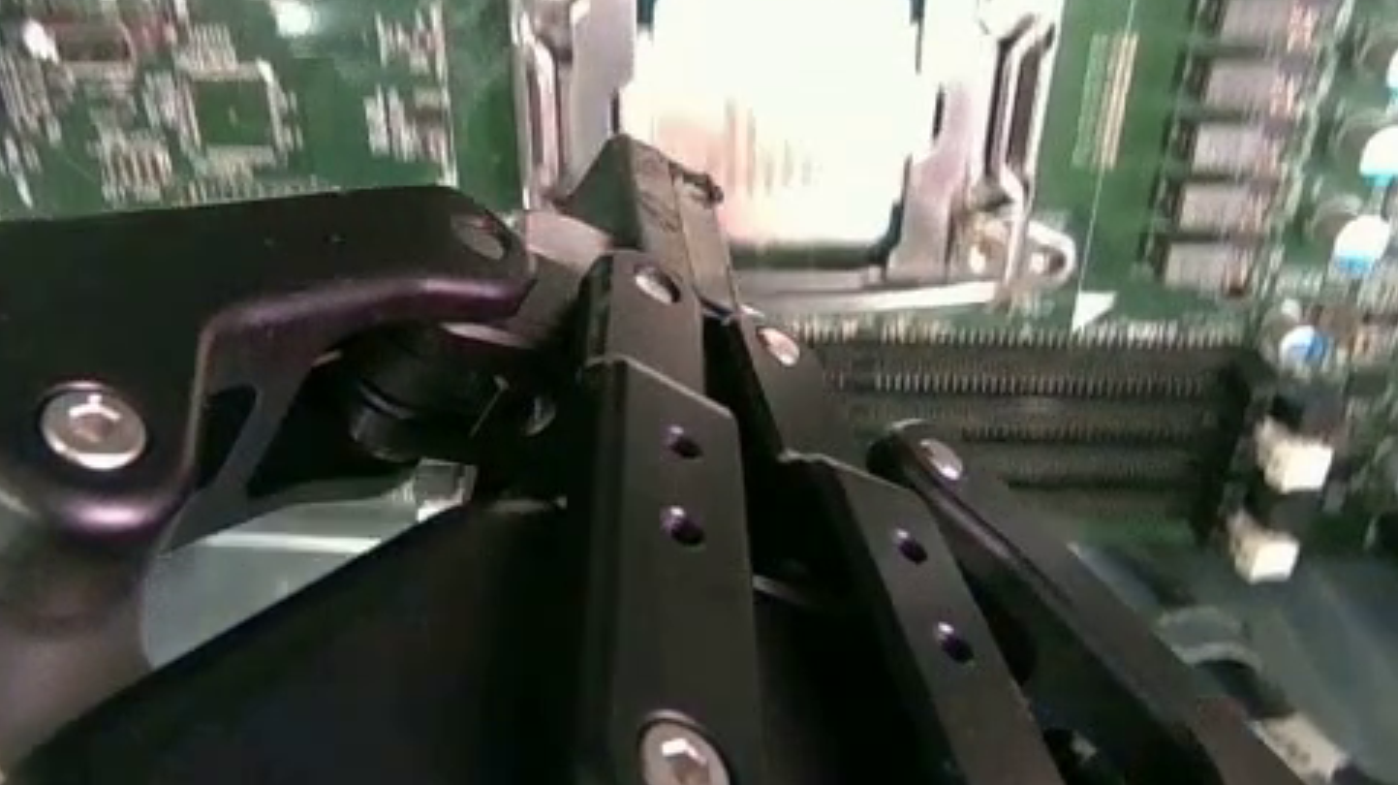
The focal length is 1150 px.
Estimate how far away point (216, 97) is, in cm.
20.2
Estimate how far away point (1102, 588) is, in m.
0.11
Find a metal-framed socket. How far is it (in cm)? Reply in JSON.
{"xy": [512, 15], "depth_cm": 18.3}
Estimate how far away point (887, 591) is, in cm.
8.7
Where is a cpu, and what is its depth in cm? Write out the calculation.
Pixel: (818, 109)
Edges: (620, 111), (931, 111)
Size in pixels = 931 - 620 = 311 px
Physical size: about 4.9 cm
Distance from the camera = focal length * physical size / size in pixels = 1150 * 4.9 / 311 = 18.1 cm
